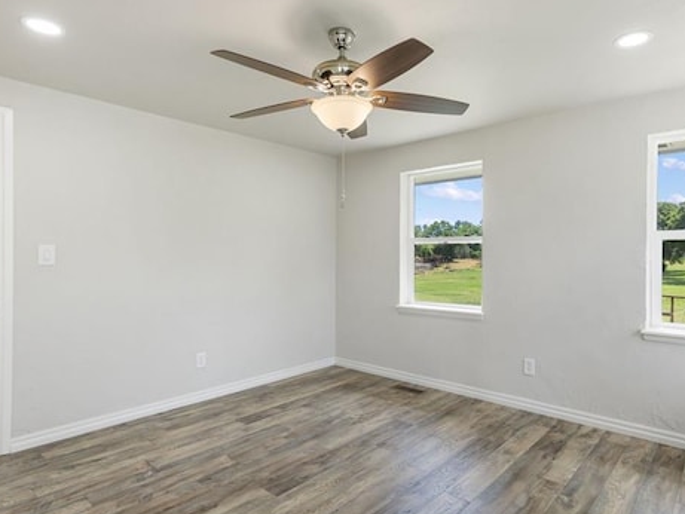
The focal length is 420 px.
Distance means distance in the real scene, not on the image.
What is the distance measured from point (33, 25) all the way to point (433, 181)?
3.15 metres

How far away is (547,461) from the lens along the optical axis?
2.51 meters

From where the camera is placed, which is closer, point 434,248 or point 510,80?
point 510,80

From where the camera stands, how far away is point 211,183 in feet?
12.7

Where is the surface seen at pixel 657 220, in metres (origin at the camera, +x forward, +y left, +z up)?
(2.75, -2.21, 0.25)

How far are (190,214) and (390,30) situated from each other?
2.38 metres

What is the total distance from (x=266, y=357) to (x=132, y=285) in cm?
143

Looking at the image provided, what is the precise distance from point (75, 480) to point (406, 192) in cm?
338

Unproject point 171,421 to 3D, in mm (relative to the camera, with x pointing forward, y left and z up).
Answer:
(3391, 1278, -1251)

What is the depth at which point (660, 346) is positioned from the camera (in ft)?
8.76

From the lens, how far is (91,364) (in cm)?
327

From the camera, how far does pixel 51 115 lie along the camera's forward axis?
3082 millimetres

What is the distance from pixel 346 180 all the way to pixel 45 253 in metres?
2.80

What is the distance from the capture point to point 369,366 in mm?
4577

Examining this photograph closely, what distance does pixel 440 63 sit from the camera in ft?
7.86

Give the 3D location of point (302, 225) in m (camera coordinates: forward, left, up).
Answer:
(4.59, 0.40, 0.34)

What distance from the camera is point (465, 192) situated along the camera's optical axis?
13.0 ft

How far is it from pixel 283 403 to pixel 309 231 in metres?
1.82

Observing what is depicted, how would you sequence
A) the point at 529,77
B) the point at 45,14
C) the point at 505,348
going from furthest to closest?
1. the point at 505,348
2. the point at 529,77
3. the point at 45,14

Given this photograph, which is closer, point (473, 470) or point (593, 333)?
point (473, 470)

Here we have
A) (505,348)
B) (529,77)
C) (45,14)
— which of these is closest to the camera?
(45,14)

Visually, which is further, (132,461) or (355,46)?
(132,461)

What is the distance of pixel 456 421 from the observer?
10.4 ft
